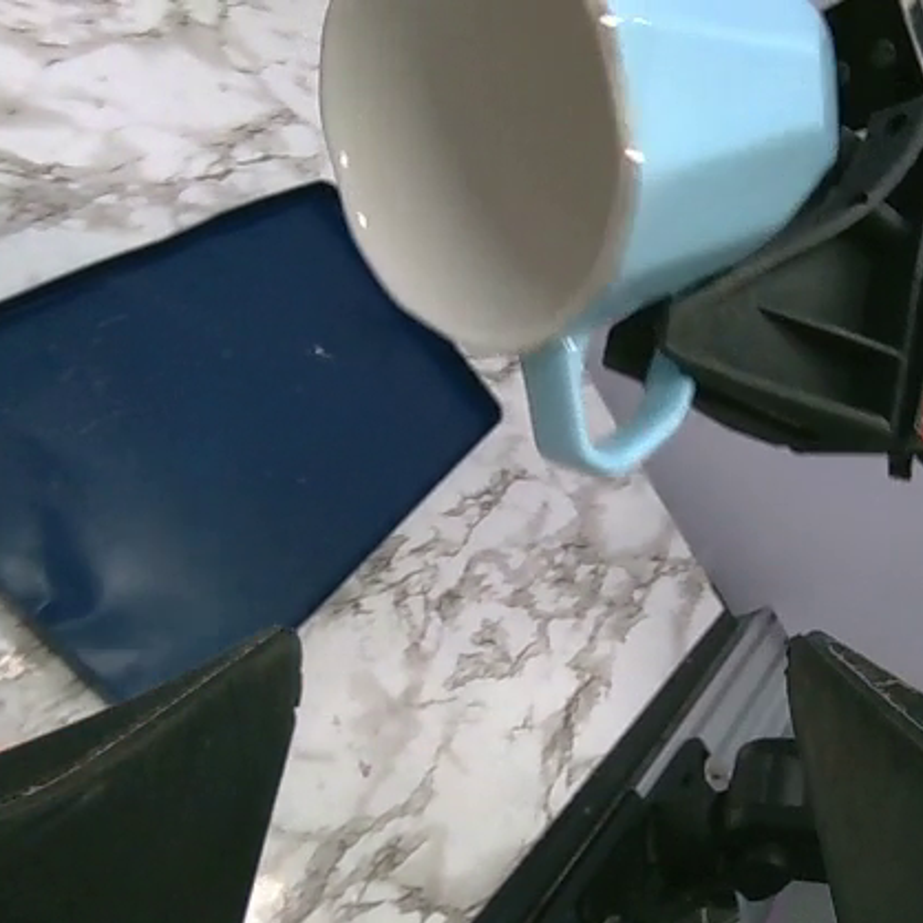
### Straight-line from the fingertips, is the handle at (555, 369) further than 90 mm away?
No.

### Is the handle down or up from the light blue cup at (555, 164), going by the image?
Down.

